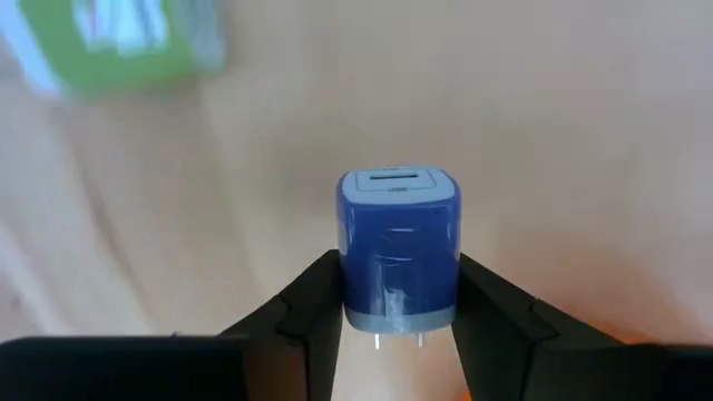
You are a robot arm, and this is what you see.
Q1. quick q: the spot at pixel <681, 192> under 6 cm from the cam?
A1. Nope

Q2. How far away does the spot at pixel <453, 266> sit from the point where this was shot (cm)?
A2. About 8.5 cm from the camera.

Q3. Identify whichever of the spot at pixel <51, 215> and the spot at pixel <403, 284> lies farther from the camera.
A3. Farther: the spot at pixel <51, 215>

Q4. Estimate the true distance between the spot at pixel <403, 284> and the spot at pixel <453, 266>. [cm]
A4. About 1.3 cm.

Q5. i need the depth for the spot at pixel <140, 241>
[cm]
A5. 13.3 cm or so.

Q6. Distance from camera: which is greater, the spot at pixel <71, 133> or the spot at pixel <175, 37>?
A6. It would be the spot at pixel <71, 133>.

